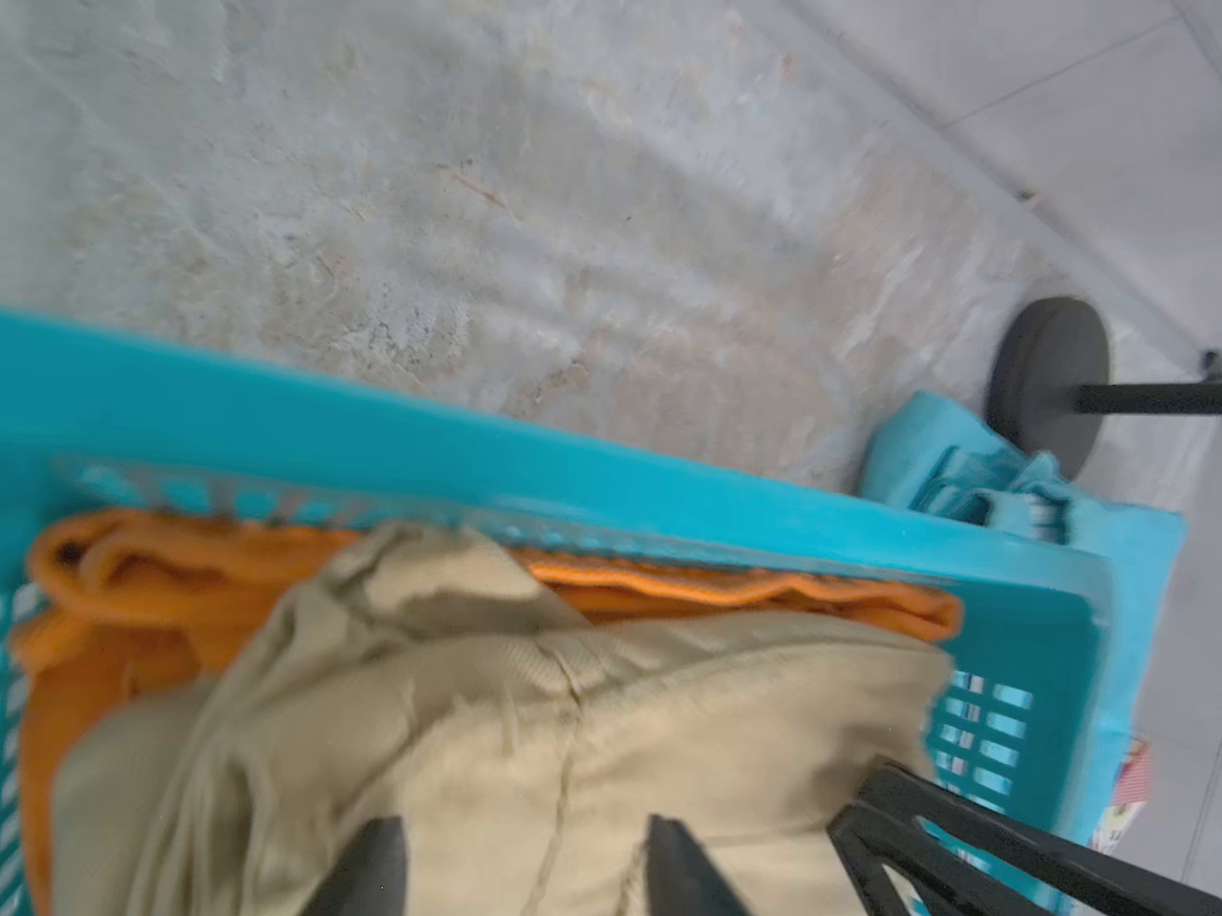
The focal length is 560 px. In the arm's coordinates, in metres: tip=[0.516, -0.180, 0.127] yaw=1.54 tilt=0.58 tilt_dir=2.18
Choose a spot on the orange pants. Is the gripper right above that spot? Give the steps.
Orange pants: pixel (171, 587)
Where the gripper would land: (495, 757)
Gap right in the picture ≈ -0.056 m
Gap up in the picture ≈ 0.030 m
Picture right, in the arm's axes = (cos(yaw), sin(yaw)) = (cos(1.54), sin(1.54)) = (0.031, 1.000)
Picture up, in the arm's axes = (-sin(yaw), cos(yaw)) = (-1.000, 0.031)
Move = gap right · picture right + gap up · picture up = -0.056 · (0.031, 1.000) + 0.030 · (-1.000, 0.031) = (-0.032, -0.055) m
Goal = tip + move = (0.516, -0.180) + (-0.032, -0.055) = (0.484, -0.235) m
Distance to move = √((-0.032)² + (-0.055)²) = 0.064 m
Lined up (within 0.02 m)? 0.064 ≥ 0.02, so no
